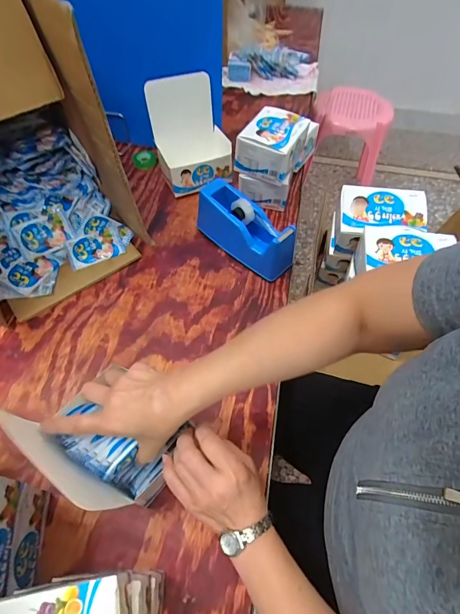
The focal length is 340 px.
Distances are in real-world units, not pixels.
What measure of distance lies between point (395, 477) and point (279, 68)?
1.421 meters

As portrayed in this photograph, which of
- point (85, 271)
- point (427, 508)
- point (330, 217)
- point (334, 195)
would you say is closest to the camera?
point (427, 508)

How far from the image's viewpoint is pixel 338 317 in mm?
318

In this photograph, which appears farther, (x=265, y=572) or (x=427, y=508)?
(x=265, y=572)

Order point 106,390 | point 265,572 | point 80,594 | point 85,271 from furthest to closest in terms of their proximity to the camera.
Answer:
point 85,271 > point 106,390 > point 265,572 > point 80,594

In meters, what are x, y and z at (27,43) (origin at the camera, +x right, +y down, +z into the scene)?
(-0.273, -0.355, 0.461)

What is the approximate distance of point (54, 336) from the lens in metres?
0.585

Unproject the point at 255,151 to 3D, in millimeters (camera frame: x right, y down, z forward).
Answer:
(50, -302, 664)

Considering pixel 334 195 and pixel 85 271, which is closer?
pixel 85 271

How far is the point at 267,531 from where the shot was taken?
1.141ft

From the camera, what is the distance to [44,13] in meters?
0.427

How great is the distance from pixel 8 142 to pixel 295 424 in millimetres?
743

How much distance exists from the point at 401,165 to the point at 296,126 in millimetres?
1611

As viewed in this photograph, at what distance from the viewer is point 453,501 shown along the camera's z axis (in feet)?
0.644

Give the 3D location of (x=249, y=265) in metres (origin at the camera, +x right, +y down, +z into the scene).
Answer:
(0.037, -0.080, 0.659)

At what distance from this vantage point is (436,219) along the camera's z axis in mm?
1741

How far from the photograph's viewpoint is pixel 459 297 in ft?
0.788

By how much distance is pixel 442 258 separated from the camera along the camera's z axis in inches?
10.38

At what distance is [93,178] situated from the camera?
69.2 centimetres

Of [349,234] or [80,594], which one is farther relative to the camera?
[349,234]

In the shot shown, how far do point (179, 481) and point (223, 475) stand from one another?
5.4cm

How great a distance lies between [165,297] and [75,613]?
0.465m

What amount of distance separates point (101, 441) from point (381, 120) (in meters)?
1.599
